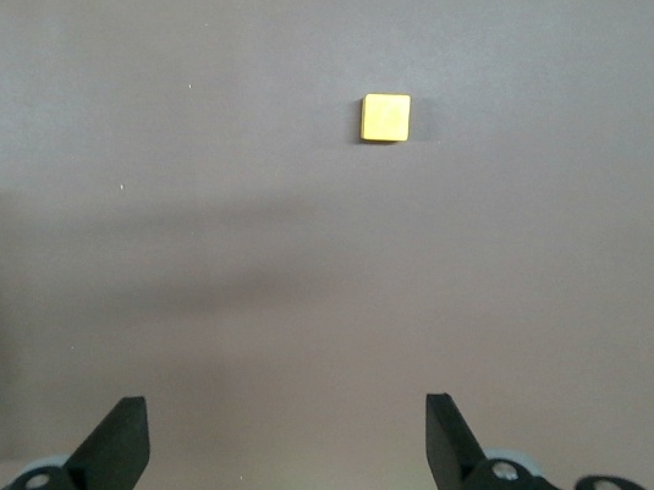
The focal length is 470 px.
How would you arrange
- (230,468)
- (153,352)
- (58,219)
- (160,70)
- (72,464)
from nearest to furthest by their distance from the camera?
(72,464), (160,70), (58,219), (153,352), (230,468)

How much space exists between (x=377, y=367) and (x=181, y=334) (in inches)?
10.64

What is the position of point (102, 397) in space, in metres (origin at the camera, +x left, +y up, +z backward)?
(0.319, -0.216, -0.666)

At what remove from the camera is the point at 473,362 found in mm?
650

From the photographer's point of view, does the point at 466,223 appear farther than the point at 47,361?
No

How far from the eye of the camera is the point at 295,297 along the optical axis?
0.630 m

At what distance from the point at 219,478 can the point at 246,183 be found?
1.426 feet

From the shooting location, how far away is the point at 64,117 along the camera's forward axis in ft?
1.892

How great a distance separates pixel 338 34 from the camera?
554 mm

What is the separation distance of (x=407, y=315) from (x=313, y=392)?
6.69 inches

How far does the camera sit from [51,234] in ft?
2.006

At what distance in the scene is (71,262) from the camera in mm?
620

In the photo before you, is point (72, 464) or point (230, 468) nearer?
point (72, 464)

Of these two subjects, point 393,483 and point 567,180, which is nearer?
point 567,180

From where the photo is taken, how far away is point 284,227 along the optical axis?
1.996 feet

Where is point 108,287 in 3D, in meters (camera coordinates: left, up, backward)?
(0.294, -0.057, -0.629)

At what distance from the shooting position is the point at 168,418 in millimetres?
674

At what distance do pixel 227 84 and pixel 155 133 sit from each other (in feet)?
0.359

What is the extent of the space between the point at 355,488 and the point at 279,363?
0.735 ft

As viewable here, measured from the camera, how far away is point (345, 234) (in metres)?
0.610

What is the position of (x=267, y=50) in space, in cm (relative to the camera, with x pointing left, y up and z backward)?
(7.2, 23.4, -55.8)

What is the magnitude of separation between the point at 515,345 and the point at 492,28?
40.5 centimetres

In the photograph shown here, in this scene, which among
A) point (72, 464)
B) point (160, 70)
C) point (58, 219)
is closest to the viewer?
point (72, 464)
